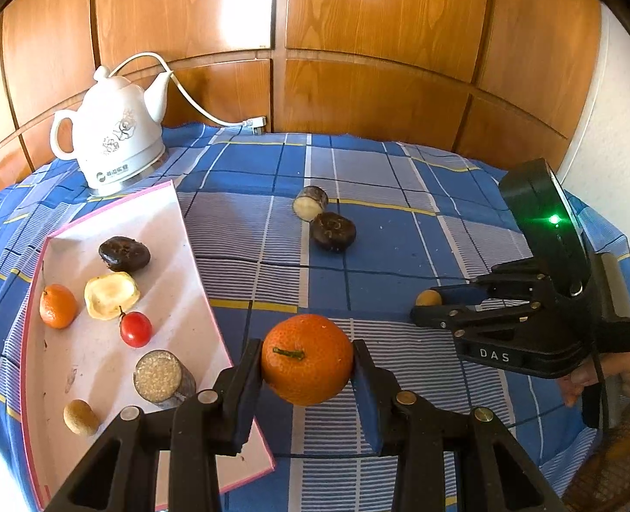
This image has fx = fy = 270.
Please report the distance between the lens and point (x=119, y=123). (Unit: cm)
Approx. 25.7 cm
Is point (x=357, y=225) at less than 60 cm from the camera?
Yes
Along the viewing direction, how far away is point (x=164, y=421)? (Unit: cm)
Approx. 6.0 cm
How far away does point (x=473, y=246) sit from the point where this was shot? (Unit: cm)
Approx. 28.9 cm
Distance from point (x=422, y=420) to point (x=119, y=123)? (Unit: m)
Approx. 0.424 m
